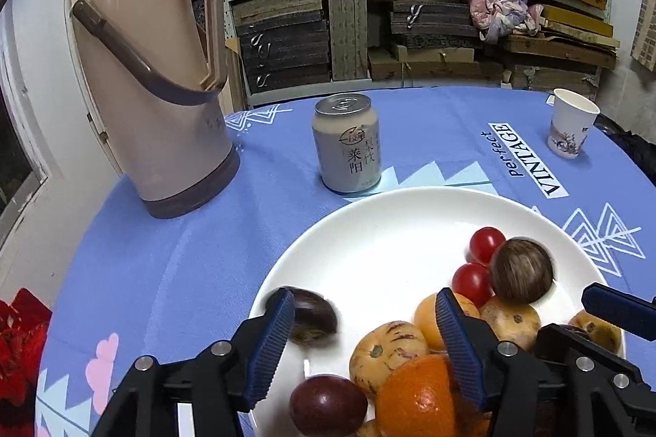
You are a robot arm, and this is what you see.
Operator: Rotating the picture 90 degrees counterclockwise, which would sit farther left, the brown fruit located at <396, 342> or the paper cup? Format: JSON
Robot: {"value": "the paper cup"}
Operator: In a depth map where nearer surfaces are rendered brighter, which of the beige thermos jug or the paper cup would appear brighter? Format: JSON
Robot: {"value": "the beige thermos jug"}
Operator: Which side of the larger dark fruit located at <327, 406> is the inner side, facing the paper cup, in the image, right or left? Format: JSON
Robot: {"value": "right"}
Operator: Would it be wrong to deny that the paper cup is to the right of the brown fruit located at <396, 342>, from the camera's perspective? Format: JSON
Robot: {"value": "yes"}
Operator: To drag the beige thermos jug toward the centre of the photo, which way should it be pulled, left or right? Format: JSON
Robot: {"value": "right"}
Operator: Dragging both straight at the camera, does the larger dark fruit located at <327, 406> reach it after the beige thermos jug? Format: JSON
Robot: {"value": "no"}
